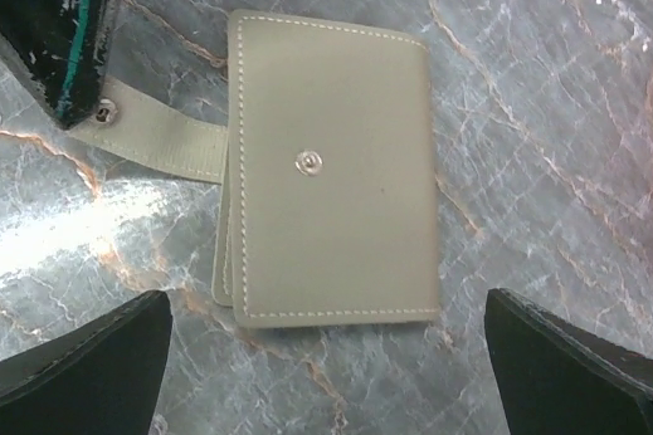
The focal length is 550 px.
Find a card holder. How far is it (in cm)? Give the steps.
Position in the image: (329, 198)
Edge pixels: (249, 11), (261, 327)
Apparent size = sqrt((261 - 249)**2 + (327 - 11)**2) = 316 px
Actual size ~ 10.4 cm
Depth = focal length * actual size / apparent size = 550 * 10.4 / 316 = 18.1 cm
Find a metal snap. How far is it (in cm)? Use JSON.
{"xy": [310, 164], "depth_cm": 18.3}
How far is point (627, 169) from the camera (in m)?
0.239
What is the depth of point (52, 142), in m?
0.179
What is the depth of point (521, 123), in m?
0.229
